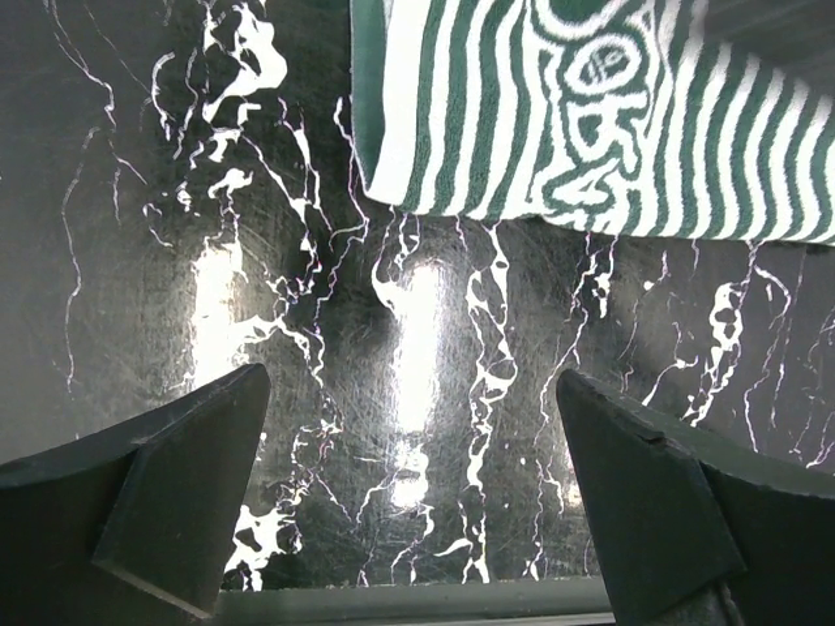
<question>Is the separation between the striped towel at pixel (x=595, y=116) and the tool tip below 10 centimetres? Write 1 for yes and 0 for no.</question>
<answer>0</answer>
